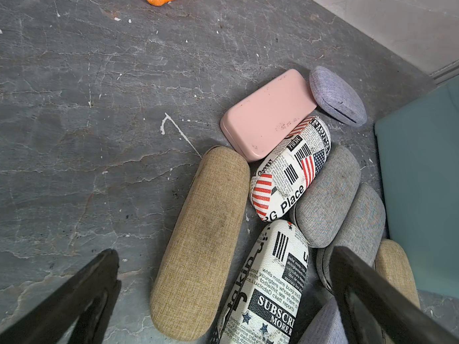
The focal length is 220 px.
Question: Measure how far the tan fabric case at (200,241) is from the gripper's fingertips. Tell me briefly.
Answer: 11.1 cm, roughly.

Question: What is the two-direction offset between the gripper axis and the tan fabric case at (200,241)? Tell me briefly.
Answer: Move the gripper 2.2 cm left and 7.8 cm down.

